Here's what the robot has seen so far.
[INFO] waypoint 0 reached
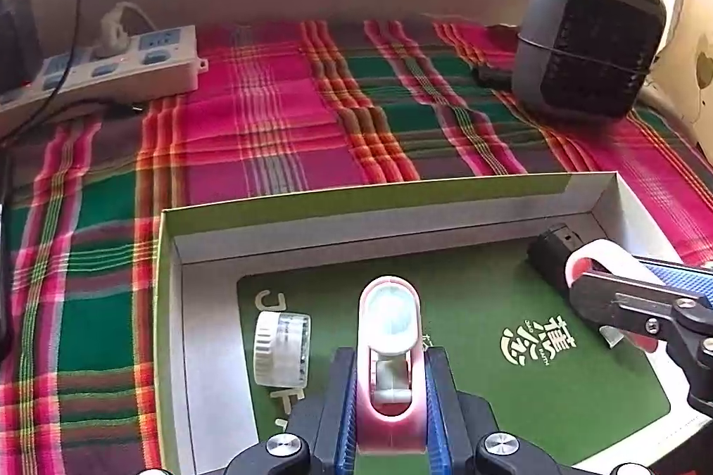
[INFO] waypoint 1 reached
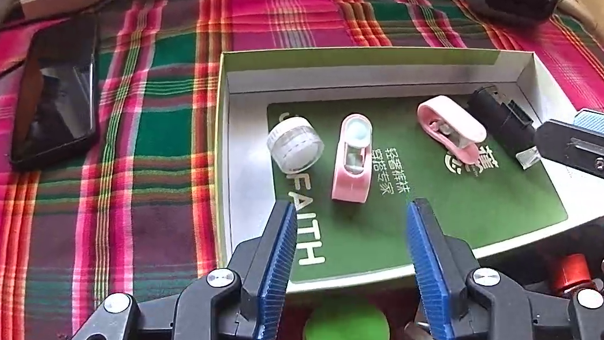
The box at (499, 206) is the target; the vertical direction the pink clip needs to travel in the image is down.
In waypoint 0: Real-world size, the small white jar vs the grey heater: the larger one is the grey heater.
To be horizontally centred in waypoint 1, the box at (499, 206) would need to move left.
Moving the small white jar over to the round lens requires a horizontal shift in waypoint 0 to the right.
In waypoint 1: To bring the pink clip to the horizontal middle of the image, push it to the left.
